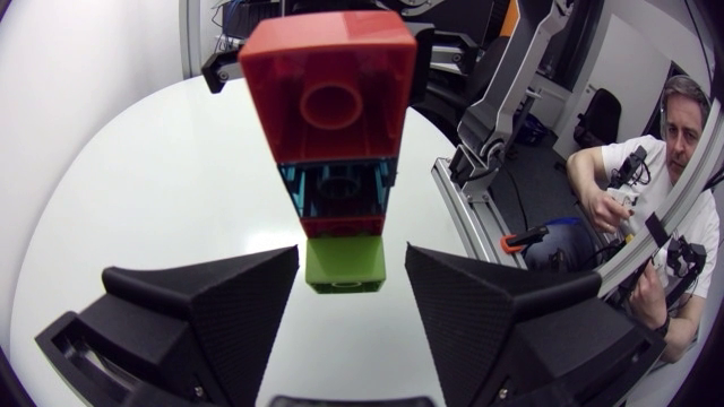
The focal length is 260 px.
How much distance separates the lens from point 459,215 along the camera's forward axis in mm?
407

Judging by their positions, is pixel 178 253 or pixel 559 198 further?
pixel 559 198

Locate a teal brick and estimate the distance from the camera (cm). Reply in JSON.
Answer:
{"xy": [337, 187], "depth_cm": 7.9}

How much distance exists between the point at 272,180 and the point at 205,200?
12.1 centimetres

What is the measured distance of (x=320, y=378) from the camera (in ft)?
0.728

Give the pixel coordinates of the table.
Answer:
[125, 192]

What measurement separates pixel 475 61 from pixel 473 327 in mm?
137

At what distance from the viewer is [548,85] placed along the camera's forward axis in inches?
86.84

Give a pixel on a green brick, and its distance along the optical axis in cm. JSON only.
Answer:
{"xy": [345, 262], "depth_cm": 9.7}

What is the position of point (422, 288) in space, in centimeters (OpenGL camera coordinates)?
(3.2, -4.6, -10.2)

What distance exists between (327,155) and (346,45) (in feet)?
0.095

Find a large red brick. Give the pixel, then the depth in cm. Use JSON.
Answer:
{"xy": [328, 96], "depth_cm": 5.3}

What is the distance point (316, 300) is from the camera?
11.50 inches

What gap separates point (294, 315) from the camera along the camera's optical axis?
0.272m

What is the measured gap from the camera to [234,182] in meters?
0.408

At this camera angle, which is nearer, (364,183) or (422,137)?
(364,183)

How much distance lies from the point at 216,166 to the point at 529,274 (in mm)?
478

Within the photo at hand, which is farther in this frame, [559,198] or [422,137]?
[559,198]

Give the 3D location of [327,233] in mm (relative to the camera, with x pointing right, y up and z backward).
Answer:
(-9, -19, -100)

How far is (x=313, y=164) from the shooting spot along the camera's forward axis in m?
0.064

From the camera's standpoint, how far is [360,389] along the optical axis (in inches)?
8.55
